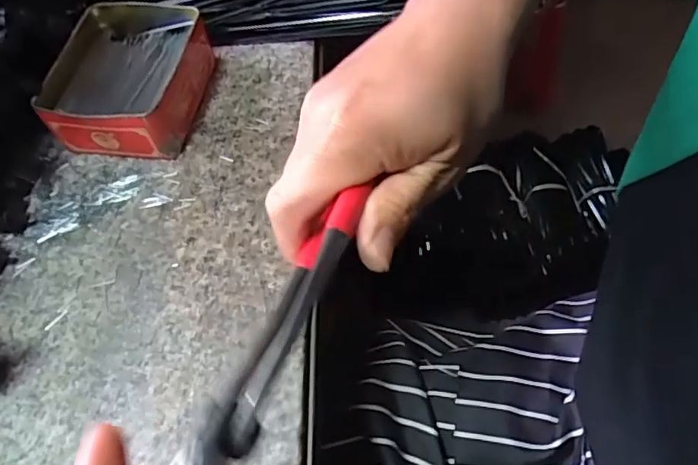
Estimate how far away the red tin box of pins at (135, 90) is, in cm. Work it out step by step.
Opposite edges: (44, 81), (211, 81)
Physical size ~ 13.0 cm
Size in the image = 211 - 44 = 167 px
Focal length ~ 540 px
Depth = focal length * physical size / size in the image = 540 * 13.0 / 167 = 42.0 cm
